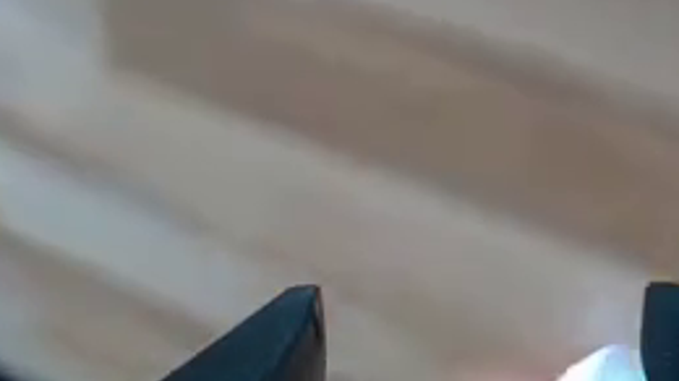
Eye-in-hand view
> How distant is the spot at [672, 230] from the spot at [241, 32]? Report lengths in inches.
4.1
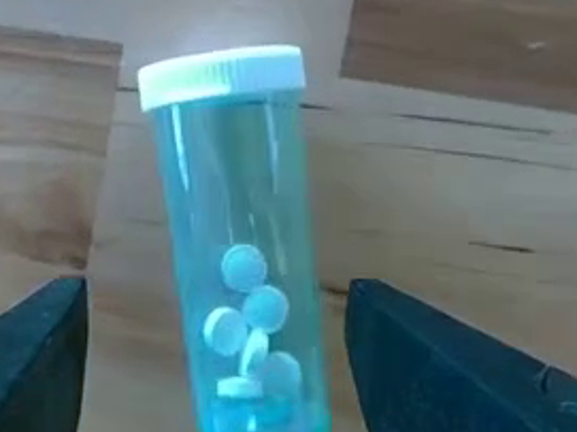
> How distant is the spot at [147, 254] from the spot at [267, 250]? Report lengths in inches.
1.2
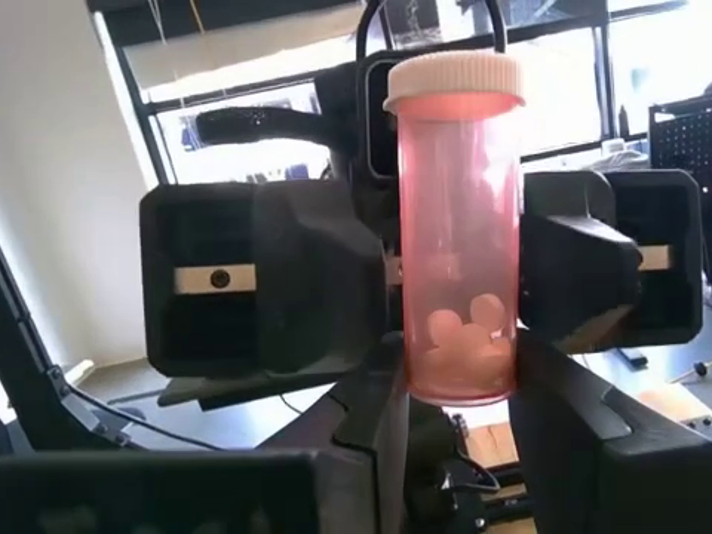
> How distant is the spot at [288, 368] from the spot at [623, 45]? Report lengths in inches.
150.9
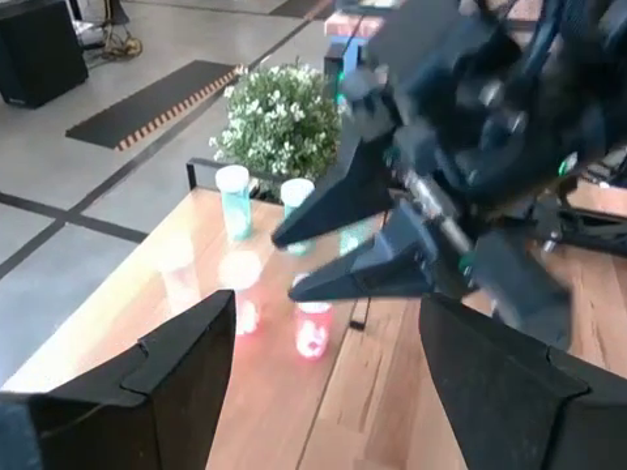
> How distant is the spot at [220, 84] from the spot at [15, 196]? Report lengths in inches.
64.0
